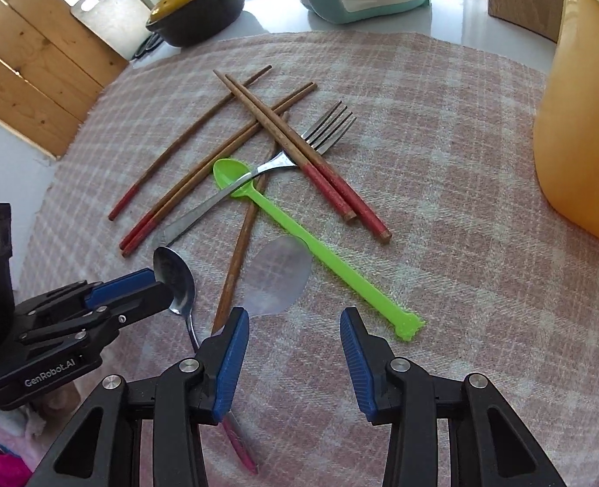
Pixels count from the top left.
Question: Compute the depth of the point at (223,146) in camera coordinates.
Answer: 199 mm

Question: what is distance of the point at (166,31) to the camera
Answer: 273 mm

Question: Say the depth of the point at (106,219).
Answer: 237 mm

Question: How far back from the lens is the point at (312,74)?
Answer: 202 mm

